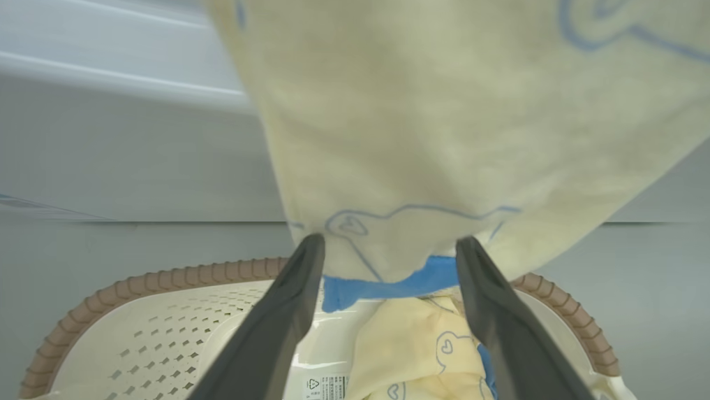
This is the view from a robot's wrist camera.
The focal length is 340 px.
the spot at pixel column 658, row 322 depth from viewpoint ... 11.6 in
farther target (the spot at pixel column 696, row 230, the spot at pixel column 424, row 354) ... The spot at pixel column 696, row 230
the spot at pixel column 614, row 233 depth (from camera) ... 12.2 in
the spot at pixel column 404, row 397 z distance from camera ... 8.7 in
Distance (the spot at pixel column 696, row 230, the spot at pixel column 614, row 233) ... 3.9 in
camera range to the spot at pixel column 703, row 233 ... 12.3 in
d(the spot at pixel column 404, row 397, the spot at pixel column 703, row 233) ... 14.0 in
